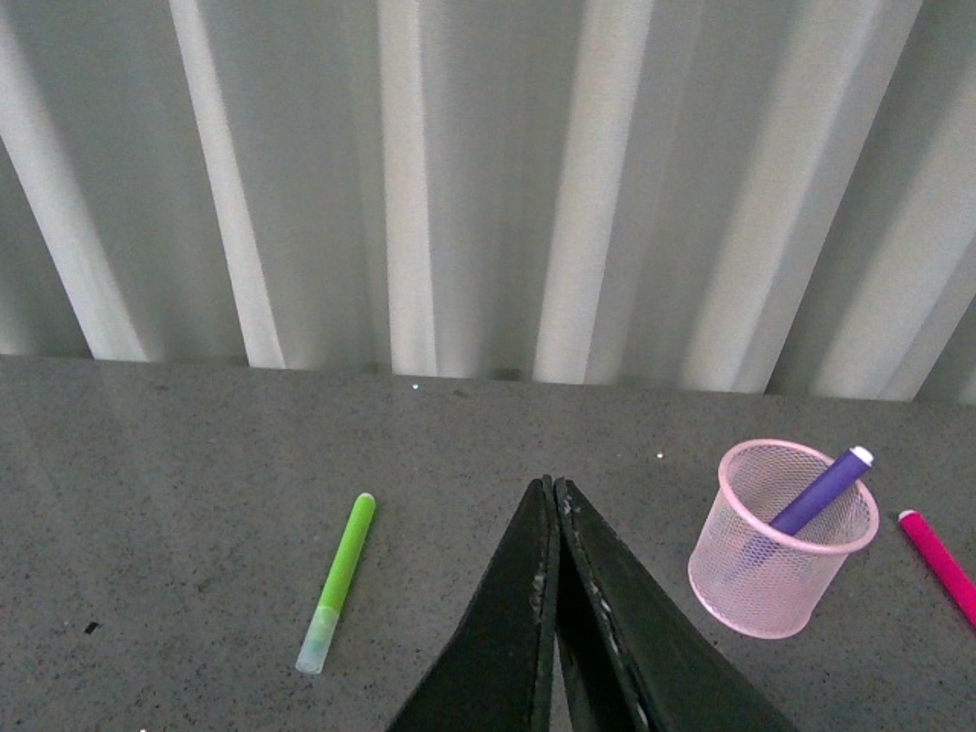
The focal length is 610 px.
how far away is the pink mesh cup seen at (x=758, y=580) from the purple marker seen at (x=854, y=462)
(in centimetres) 9.0 cm
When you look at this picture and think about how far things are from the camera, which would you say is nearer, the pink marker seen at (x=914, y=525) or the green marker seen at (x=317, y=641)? the green marker
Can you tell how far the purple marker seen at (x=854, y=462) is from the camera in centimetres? 35.7 cm
